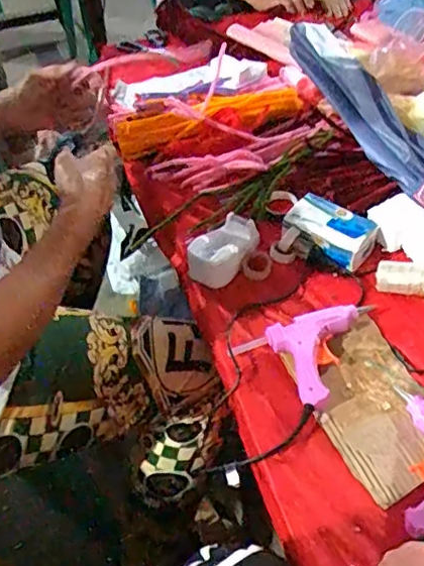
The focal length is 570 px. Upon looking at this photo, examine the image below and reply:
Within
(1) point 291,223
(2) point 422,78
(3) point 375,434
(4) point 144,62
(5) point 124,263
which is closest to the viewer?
(3) point 375,434

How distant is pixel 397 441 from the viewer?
52.6 cm

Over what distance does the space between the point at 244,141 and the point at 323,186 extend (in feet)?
0.519

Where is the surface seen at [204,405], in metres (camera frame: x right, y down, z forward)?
(-0.008, 0.148, 0.693)

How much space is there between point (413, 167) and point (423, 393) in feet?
0.977

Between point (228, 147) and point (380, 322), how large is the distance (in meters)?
0.378

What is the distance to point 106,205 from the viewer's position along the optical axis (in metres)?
0.660

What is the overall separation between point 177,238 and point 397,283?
0.286 meters

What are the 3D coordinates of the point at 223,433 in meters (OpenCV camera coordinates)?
(0.015, 0.186, 0.707)

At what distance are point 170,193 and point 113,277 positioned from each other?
1.903 feet

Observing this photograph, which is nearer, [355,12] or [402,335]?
[402,335]

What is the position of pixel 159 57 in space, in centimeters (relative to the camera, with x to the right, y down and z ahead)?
(-10.8, -46.7, 117.7)

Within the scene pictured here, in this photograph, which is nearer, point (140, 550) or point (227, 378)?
point (227, 378)

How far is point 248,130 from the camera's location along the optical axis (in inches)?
35.22

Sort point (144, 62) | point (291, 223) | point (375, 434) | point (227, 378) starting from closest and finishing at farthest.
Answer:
point (375, 434)
point (227, 378)
point (291, 223)
point (144, 62)

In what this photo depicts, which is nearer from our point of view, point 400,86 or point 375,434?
point 375,434

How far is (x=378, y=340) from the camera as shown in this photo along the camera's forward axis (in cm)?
61.5

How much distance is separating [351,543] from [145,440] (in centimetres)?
30.7

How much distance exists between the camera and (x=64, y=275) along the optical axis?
0.579 meters

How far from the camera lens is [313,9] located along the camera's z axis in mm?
1221

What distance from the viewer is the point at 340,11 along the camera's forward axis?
1246 millimetres

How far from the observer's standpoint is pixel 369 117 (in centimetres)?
76.1

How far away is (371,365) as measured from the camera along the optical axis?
592 mm
